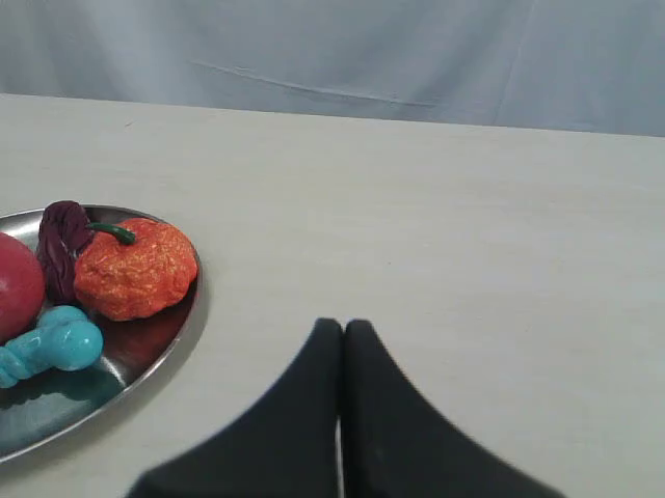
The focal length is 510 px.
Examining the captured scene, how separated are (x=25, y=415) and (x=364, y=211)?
1.038ft

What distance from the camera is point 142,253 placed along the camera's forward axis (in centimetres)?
36.4

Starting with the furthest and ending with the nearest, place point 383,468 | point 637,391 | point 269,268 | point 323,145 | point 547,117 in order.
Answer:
point 547,117 > point 323,145 > point 269,268 > point 637,391 > point 383,468

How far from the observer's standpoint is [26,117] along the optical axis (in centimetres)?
70.3

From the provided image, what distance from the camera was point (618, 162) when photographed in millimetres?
583

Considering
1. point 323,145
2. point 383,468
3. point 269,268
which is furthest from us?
point 323,145

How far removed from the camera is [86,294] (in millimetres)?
370

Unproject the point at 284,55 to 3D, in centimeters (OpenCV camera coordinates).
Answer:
(-9.7, -35.5, 105.6)

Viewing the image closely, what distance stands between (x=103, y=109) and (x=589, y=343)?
66.8cm

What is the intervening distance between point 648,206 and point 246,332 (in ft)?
1.332

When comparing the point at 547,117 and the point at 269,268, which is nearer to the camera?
the point at 269,268

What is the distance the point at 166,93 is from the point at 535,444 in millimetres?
1053

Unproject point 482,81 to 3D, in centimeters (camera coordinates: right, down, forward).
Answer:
(29.8, -28.9, 101.3)

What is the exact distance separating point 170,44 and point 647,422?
3.455 feet

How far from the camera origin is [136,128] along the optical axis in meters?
0.673

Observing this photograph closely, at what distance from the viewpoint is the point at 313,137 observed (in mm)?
647

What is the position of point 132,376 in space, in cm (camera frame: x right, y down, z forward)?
(-12.9, 9.7, 33.6)

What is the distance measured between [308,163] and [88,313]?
28.9cm

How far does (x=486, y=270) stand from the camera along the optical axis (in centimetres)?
42.6

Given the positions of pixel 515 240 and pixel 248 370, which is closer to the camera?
pixel 248 370

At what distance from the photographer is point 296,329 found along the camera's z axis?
37.1 centimetres

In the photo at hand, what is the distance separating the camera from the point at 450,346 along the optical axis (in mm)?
358

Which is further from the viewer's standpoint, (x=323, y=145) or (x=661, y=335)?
(x=323, y=145)
